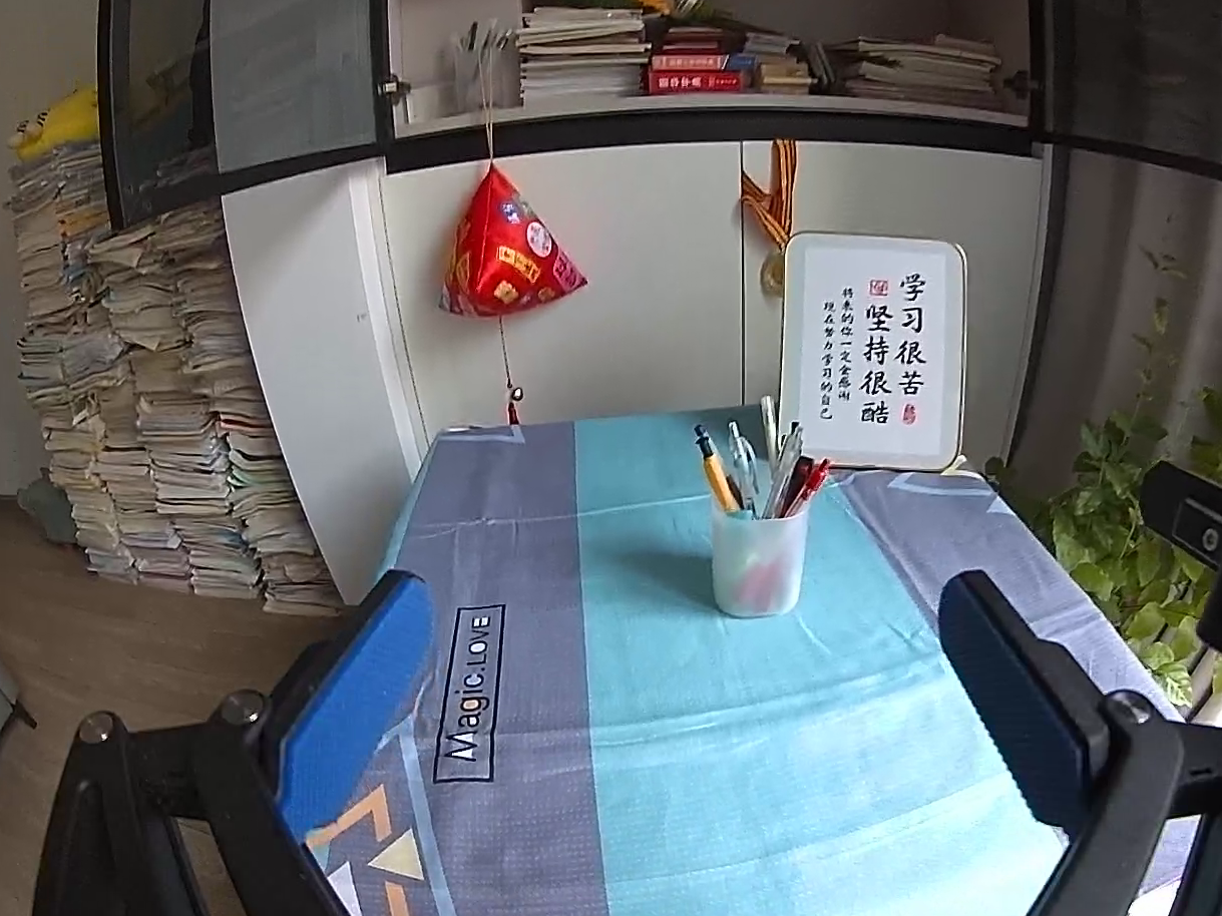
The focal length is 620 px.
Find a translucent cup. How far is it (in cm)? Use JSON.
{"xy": [754, 553], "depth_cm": 40.9}
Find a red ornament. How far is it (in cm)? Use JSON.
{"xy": [509, 264], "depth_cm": 70.4}
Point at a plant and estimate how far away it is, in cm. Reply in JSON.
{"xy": [1150, 589], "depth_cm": 61.0}
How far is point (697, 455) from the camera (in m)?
0.650
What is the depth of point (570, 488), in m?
0.597
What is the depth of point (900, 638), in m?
0.406
